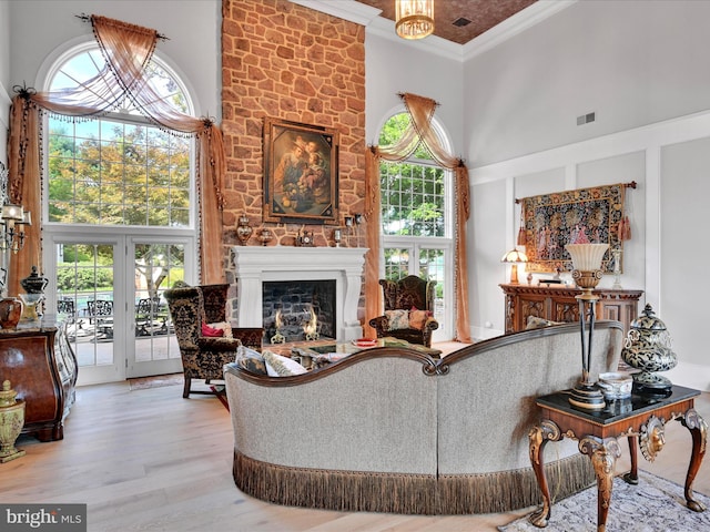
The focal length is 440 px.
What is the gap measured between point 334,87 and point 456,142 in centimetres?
252

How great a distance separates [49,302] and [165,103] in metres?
2.64

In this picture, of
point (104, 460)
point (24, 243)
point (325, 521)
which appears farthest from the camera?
point (24, 243)

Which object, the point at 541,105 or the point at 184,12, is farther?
the point at 541,105

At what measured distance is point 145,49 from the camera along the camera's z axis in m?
5.20

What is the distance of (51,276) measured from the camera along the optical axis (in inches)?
190

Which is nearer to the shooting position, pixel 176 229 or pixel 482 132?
pixel 176 229

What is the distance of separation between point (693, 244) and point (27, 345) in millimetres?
6471

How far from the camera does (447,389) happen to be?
2201 millimetres

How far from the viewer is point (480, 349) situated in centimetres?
219

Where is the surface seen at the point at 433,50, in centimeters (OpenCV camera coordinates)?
(133, -367, 746)

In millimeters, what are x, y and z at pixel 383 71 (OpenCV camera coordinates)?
(453, -3116, 7031)

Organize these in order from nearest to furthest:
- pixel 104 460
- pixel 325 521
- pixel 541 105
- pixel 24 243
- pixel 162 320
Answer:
1. pixel 325 521
2. pixel 104 460
3. pixel 24 243
4. pixel 162 320
5. pixel 541 105

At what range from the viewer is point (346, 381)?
2268 millimetres

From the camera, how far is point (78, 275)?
4.98 meters

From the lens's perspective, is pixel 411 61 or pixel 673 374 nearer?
pixel 673 374

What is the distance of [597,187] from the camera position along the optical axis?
577cm

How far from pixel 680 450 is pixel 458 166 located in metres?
5.47

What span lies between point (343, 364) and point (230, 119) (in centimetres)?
448

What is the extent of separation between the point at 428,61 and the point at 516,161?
7.56 feet

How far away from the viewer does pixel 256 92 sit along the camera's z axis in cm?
591

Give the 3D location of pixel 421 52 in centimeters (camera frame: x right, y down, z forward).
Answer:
(111, -358, 736)

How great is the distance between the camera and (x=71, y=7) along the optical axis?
4863mm
